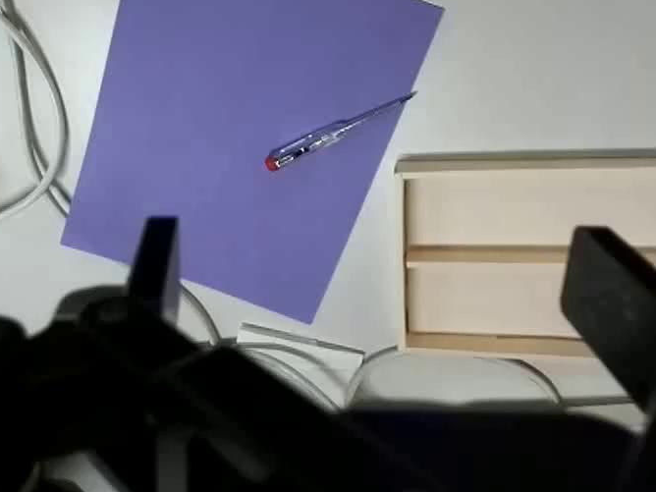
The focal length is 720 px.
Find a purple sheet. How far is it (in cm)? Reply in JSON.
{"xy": [199, 76], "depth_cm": 63.3}
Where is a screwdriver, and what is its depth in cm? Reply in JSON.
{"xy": [335, 130], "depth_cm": 62.4}
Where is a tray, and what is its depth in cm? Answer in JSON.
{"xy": [552, 201], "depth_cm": 60.6}
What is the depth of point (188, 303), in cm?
72.4
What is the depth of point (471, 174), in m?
0.598
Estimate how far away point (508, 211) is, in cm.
61.8
